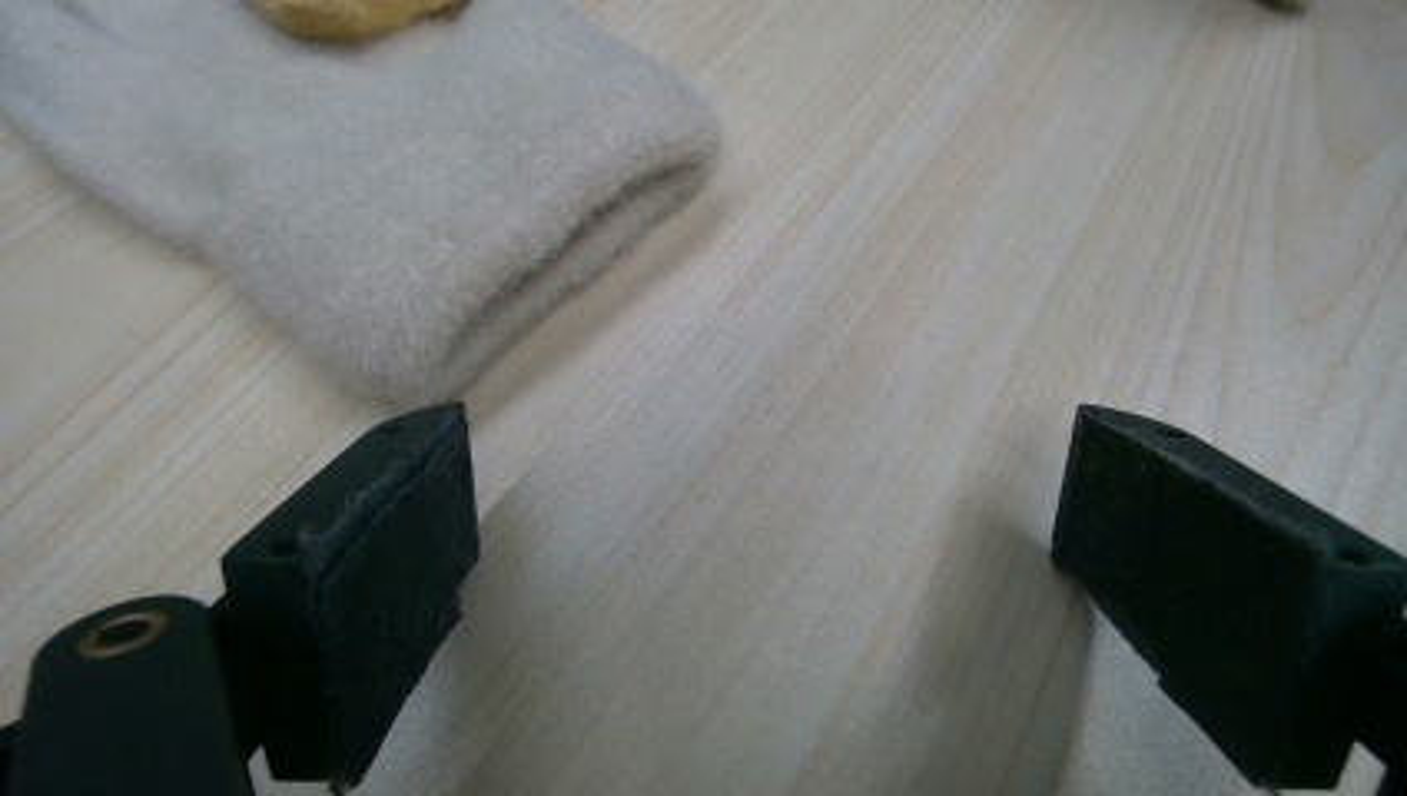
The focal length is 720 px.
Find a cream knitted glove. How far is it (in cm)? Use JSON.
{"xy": [413, 177], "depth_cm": 11.4}
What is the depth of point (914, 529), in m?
0.105
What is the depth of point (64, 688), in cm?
5.0
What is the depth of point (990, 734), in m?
0.092
